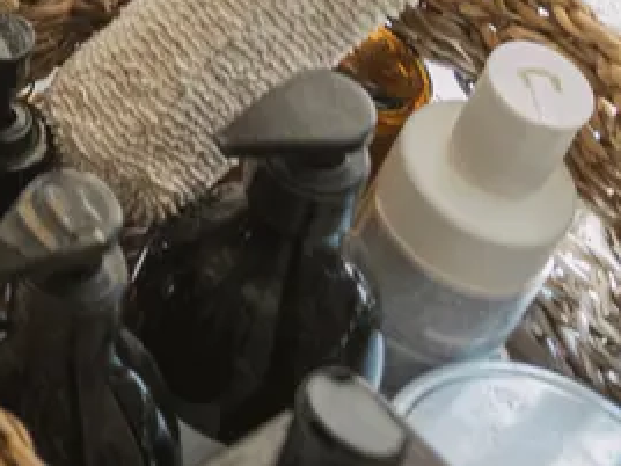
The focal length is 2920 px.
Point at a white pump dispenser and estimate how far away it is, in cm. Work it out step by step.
Position in the image: (471, 209)
Opposite edges: (388, 390), (545, 47)
Apparent span = √((545 - 388)² + (390 - 47)²) = 377 px
Real span ≈ 15.0 cm
Depth = focal length · real span / apparent span = 2920 · 15.0 / 377 = 116.2 cm
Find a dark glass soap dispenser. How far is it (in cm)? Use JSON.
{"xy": [75, 351], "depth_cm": 105.6}
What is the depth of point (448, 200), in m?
1.154
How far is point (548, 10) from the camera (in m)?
1.241
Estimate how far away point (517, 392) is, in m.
1.177
